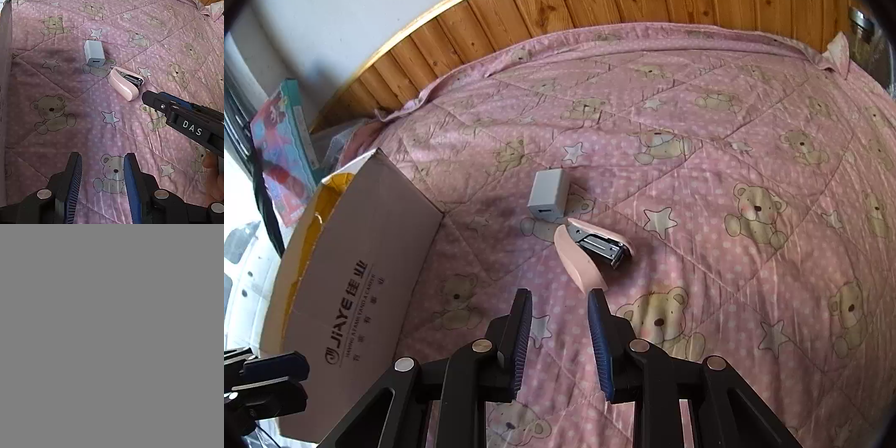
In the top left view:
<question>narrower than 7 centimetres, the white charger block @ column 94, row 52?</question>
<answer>Yes.</answer>
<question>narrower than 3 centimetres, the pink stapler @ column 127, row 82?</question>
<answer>No.</answer>
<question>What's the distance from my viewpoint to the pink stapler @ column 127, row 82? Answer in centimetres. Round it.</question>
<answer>31 centimetres from the camera.</answer>
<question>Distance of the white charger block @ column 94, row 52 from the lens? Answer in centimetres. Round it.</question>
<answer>The white charger block @ column 94, row 52 sits about 32 centimetres away.</answer>
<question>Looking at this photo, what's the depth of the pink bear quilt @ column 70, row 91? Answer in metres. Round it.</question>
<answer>That's 0.29 metres.</answer>
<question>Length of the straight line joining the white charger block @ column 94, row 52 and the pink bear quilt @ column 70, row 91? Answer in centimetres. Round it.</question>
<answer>Approximately 8 centimetres.</answer>
